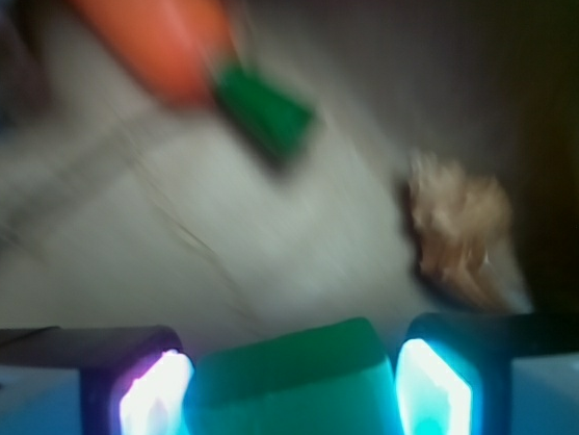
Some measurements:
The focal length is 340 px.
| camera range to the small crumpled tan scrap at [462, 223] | 12 centimeters |
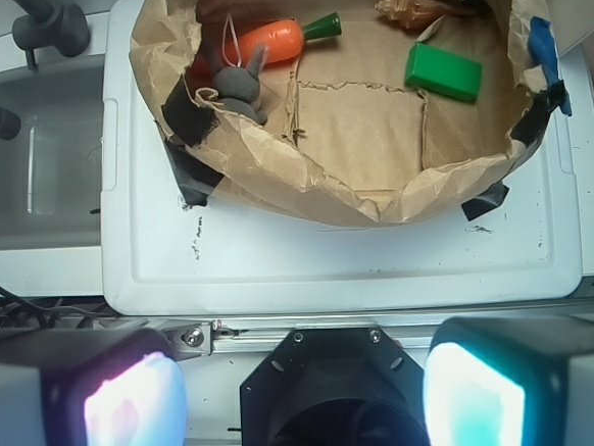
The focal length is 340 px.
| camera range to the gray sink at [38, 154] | 39 centimeters |
